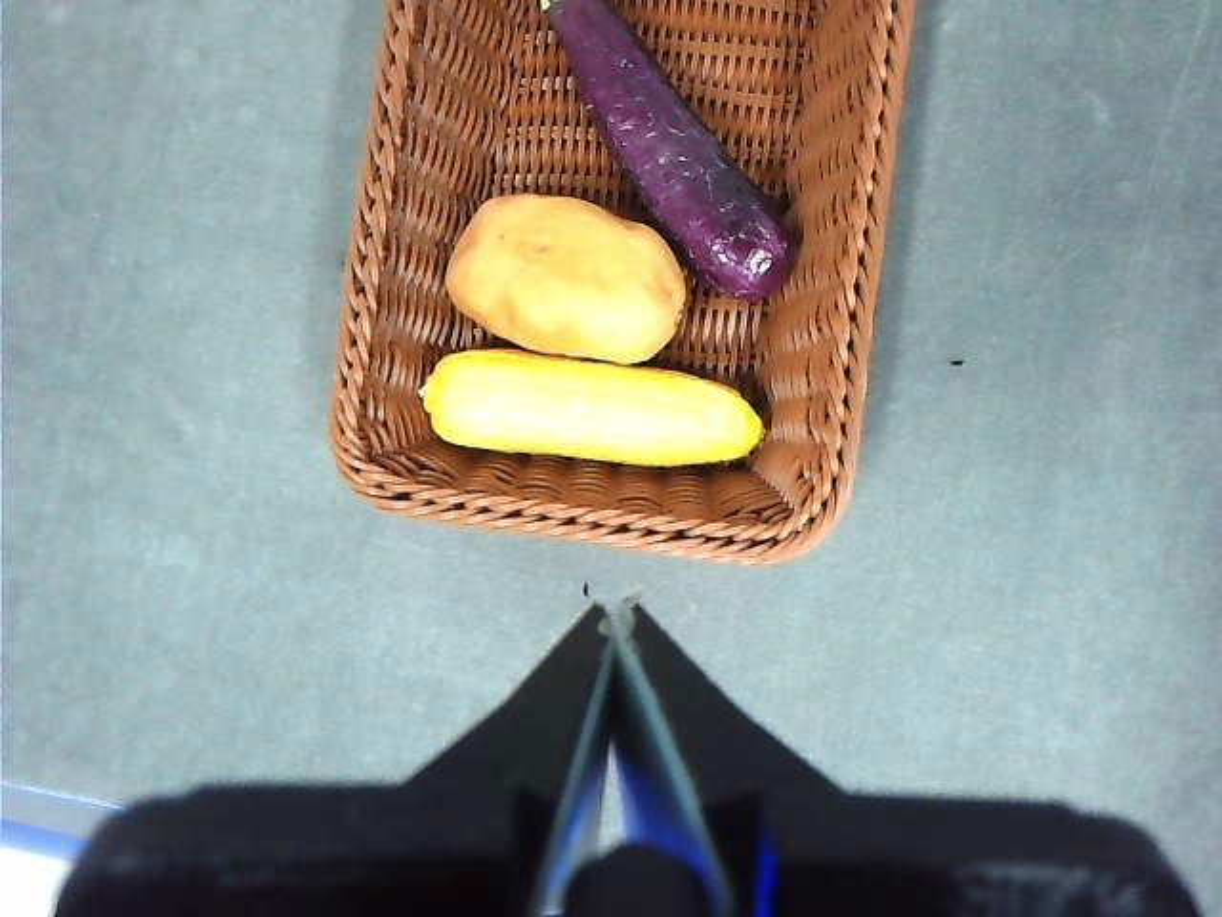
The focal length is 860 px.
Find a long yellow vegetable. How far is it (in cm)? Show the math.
Pixel: (589, 405)
Edge pixels: (420, 392), (762, 426)
Span in the image = √((762 - 420)² + (426 - 392)²) = 344 px
True span ≈ 13.3 cm
Depth = focal length · true span / span in the image = 860 · 13.3 / 344 = 33.2 cm
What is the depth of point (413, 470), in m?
0.323
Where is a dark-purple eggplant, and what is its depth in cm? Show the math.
Pixel: (673, 151)
Edge pixels: (627, 170), (694, 116)
Span in the image = √((694 - 627)² + (170 - 116)²) = 86 px
True span ≈ 3.2 cm
Depth = focal length · true span / span in the image = 860 · 3.2 / 86 = 32.0 cm
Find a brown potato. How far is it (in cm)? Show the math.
Pixel: (568, 277)
Edge pixels: (459, 242), (682, 317)
Span in the image = √((682 - 459)² + (317 - 242)²) = 235 px
True span ≈ 8.8 cm
Depth = focal length · true span / span in the image = 860 · 8.8 / 235 = 32.2 cm
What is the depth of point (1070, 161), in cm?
37.2
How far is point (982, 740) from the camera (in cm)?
36.3
